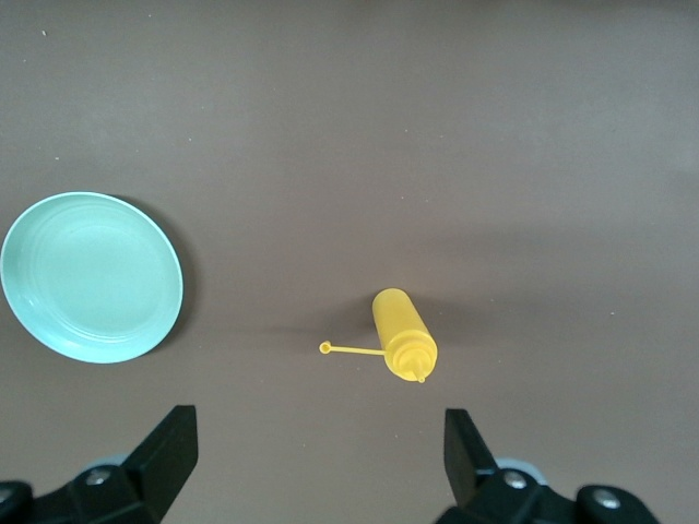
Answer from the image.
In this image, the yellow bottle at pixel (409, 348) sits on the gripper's right.
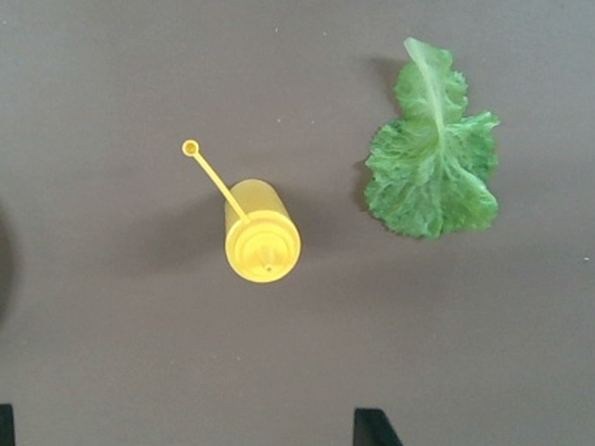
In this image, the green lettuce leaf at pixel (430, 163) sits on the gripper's right.
